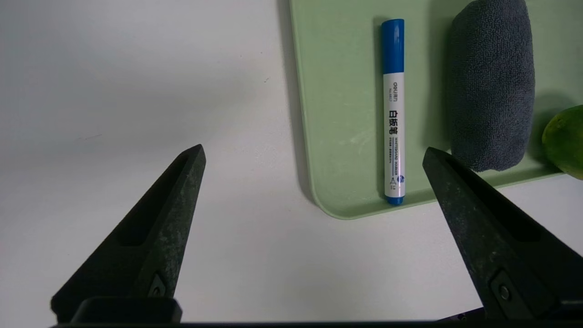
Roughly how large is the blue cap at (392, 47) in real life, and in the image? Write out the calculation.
Physical size ≈ 3.7 cm
Edge pixels: (392, 19), (393, 72)
Size in pixels = √((393 - 392)² + (72 - 19)²) = 53 px
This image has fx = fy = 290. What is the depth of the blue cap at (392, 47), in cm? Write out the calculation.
Distance from the camera = focal length × physical size / size in pixels = 290 × 3.7 / 53 = 20.2 cm
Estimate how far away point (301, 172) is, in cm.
23.9
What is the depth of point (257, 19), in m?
0.209
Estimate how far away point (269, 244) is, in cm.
24.5
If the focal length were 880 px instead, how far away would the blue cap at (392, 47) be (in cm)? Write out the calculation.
Distance from the camera = focal length × physical size / size in pixels = 880 × 3.7 / 53 = 61.4 cm
